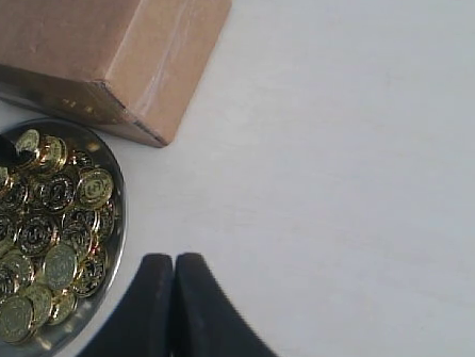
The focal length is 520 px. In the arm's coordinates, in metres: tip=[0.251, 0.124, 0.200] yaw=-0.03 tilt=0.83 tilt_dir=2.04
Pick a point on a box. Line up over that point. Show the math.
Box: at (91, 13)
Spot straight below the gripper: (342, 322)
Gap right in the image ≈ -0.129 m
Gap up in the image ≈ 0.193 m
Image right, in the arm's axes = (cos(yaw), sin(yaw)) = (cos(-0.03), sin(-0.03)) = (1.000, -0.030)
Image up, in the arm's axes = (-sin(yaw), cos(yaw)) = (0.030, 1.000)
Move = gap right · image right + gap up · image up = -0.129 · (1.000, -0.030) + 0.193 · (0.030, 1.000) = (-0.123, 0.197) m
Goal = tip + move = (0.251, 0.124) + (-0.123, 0.197) = (0.128, 0.321) m
Length of the move = √((-0.123)² + 0.197²) = 0.232 m
Lined up before moving (within 0.02 m)? 0.232 ≥ 0.02, so no
